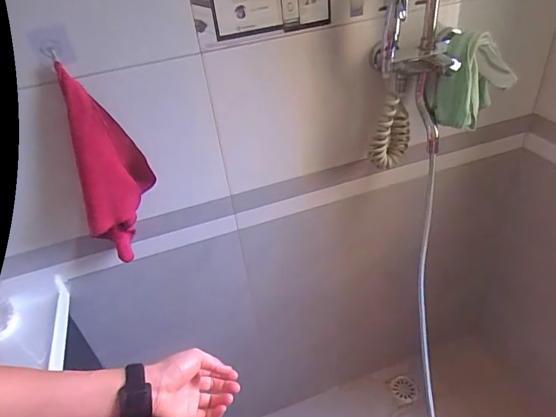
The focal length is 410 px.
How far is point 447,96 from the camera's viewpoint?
773 mm

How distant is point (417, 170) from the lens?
3.398 ft

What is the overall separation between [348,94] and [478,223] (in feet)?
2.357

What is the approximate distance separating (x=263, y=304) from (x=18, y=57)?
2.334 ft

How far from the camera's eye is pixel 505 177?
3.721 ft

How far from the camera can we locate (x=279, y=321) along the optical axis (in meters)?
1.085

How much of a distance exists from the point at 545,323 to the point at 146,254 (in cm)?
116.7

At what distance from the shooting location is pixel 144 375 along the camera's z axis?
492mm

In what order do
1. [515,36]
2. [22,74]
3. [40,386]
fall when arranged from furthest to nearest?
[515,36], [22,74], [40,386]

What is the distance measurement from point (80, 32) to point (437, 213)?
3.527ft

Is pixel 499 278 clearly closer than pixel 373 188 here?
No

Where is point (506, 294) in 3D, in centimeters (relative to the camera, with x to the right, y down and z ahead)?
(72.2, 27.1, 129.6)

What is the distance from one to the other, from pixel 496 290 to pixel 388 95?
849mm

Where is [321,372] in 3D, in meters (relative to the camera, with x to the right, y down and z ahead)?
(0.140, 0.536, 1.336)

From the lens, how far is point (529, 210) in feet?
3.815

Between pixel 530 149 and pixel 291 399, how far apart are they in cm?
107.7

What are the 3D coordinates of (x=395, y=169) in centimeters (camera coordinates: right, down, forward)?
(28.5, -9.5, 100.0)

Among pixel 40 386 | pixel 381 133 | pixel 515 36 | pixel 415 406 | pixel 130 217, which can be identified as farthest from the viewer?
pixel 415 406

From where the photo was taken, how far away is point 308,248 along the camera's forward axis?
1.021 meters

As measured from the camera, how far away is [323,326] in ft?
3.820

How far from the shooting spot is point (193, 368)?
1.731 feet

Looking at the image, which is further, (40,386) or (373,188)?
(373,188)

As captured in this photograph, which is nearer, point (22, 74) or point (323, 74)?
point (22, 74)
